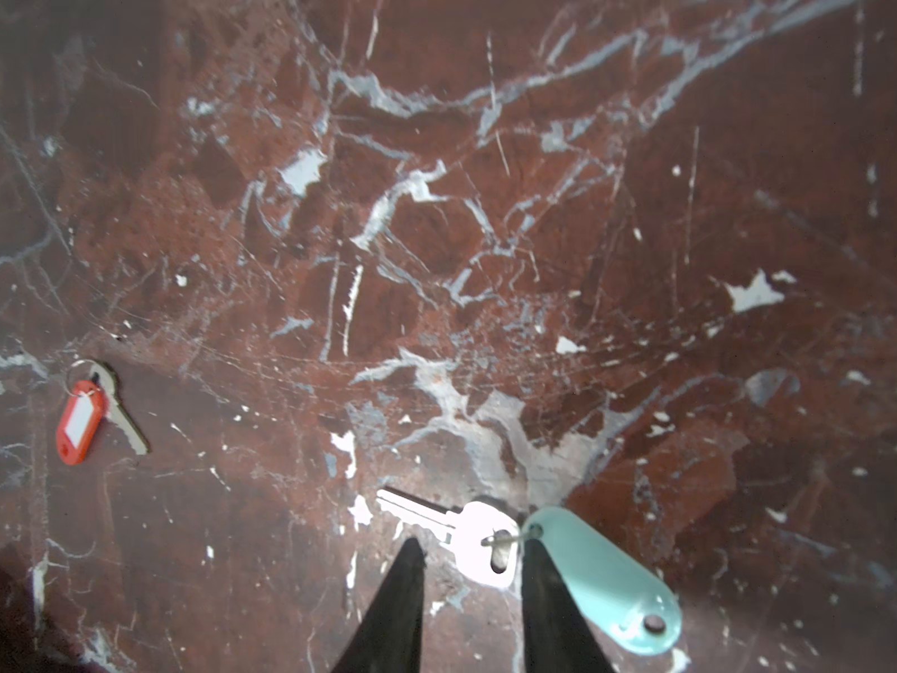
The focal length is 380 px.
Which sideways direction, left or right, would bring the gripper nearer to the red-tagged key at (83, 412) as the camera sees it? left
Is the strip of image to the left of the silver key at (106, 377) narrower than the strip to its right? yes
